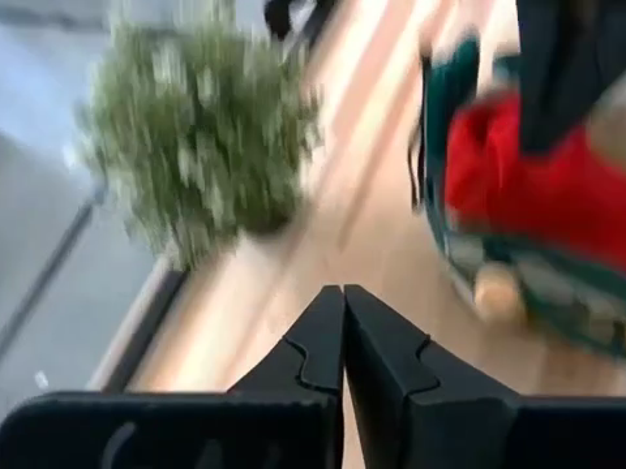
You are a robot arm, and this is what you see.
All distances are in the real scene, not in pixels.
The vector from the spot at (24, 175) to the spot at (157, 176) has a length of 84.6 in.
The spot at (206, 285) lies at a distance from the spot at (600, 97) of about 14.4 in.
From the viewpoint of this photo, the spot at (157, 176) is 10.4 in away.
